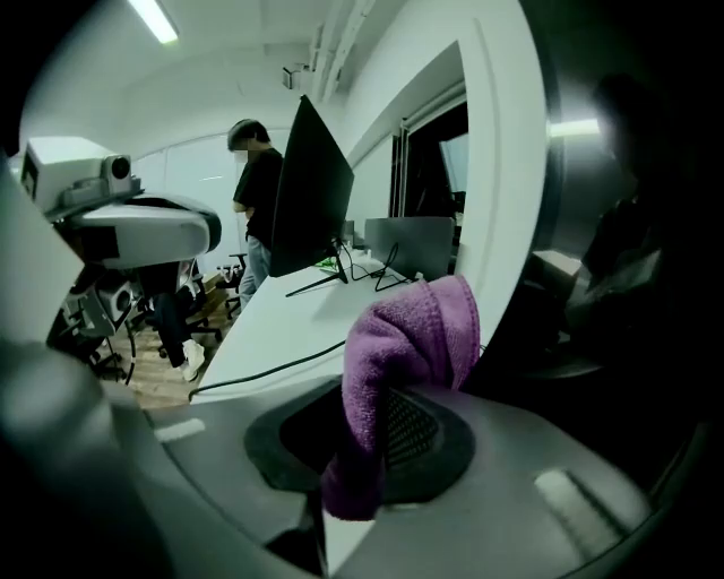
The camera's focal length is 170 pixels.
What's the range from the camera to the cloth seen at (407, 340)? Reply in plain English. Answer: The camera's distance to the cloth seen at (407, 340) comes out to 9.0 centimetres.
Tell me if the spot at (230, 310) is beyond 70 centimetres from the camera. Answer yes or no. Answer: yes
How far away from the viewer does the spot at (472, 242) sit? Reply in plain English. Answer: The range from the camera to the spot at (472, 242) is 46.7 centimetres.
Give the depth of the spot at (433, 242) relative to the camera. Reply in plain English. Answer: The spot at (433, 242) is at a depth of 53.0 centimetres.
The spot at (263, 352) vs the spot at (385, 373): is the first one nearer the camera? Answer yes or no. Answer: no
